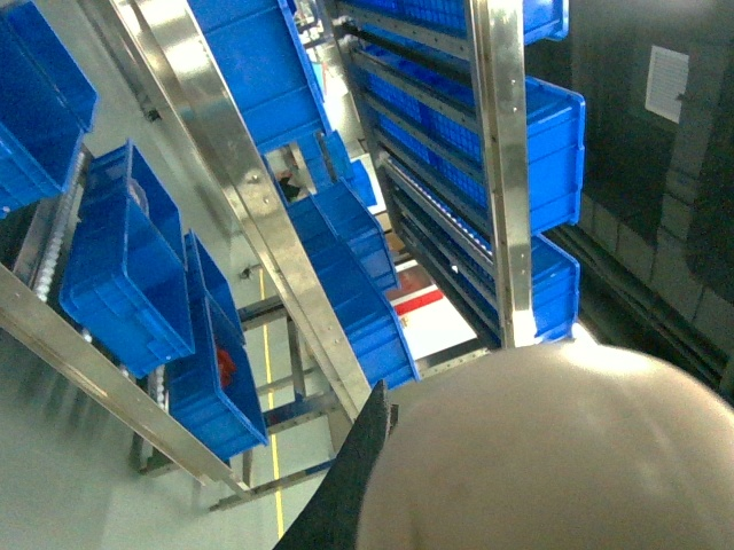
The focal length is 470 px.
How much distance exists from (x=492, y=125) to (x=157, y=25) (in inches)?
25.71

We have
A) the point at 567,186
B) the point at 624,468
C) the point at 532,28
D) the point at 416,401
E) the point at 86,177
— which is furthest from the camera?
the point at 86,177

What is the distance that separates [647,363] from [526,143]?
41.49 inches

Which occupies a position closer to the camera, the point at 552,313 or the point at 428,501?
the point at 428,501

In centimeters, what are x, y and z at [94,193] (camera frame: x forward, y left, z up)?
(136.3, 85.2, 28.8)

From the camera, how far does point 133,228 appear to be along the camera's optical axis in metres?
1.39

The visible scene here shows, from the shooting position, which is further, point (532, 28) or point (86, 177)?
point (86, 177)

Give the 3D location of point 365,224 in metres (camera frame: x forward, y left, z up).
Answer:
(1.740, 0.051, 0.244)

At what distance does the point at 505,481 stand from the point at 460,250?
171.7 centimetres

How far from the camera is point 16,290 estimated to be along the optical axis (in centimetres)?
91.1

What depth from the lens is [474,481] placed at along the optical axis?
0.07 metres

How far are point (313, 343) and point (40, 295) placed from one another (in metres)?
0.64

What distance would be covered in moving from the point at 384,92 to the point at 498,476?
1.74 m

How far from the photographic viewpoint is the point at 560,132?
1.04 m

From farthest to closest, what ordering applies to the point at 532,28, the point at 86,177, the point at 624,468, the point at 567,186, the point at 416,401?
the point at 86,177 > the point at 567,186 > the point at 532,28 > the point at 416,401 > the point at 624,468

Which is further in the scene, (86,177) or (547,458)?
(86,177)

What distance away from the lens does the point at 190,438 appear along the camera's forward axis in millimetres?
1390

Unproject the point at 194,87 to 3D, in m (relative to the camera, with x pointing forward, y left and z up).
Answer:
(0.748, 0.303, 0.332)

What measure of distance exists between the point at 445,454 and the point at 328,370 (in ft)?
4.30

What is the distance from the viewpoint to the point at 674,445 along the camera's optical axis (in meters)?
0.06

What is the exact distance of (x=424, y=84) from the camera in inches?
50.81

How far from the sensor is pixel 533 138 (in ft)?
3.39

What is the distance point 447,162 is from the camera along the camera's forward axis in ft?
4.74
